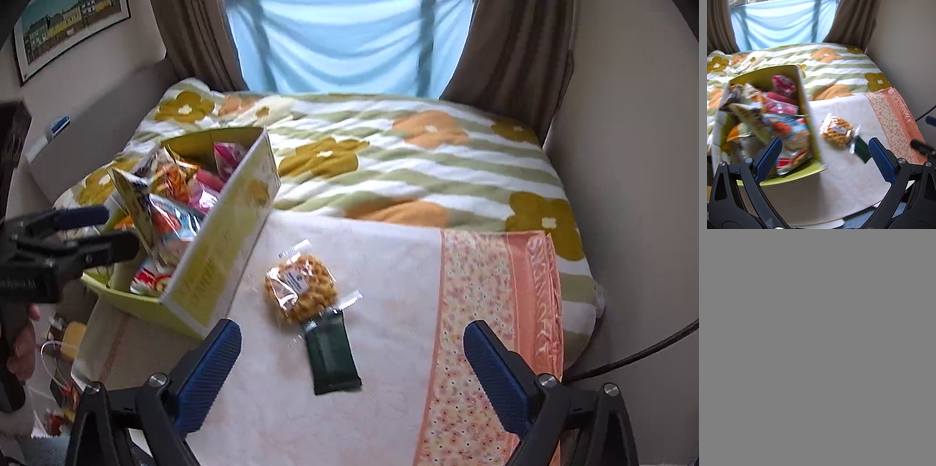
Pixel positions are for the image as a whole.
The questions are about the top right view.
farther one between the spot at pixel (x=772, y=125) and the dark green bar seen at (x=862, y=151): The dark green bar seen at (x=862, y=151).
depth to the yellow-green cardboard box seen at (x=806, y=112): 25 cm.
depth of the spot at pixel (x=864, y=155): 32 cm.
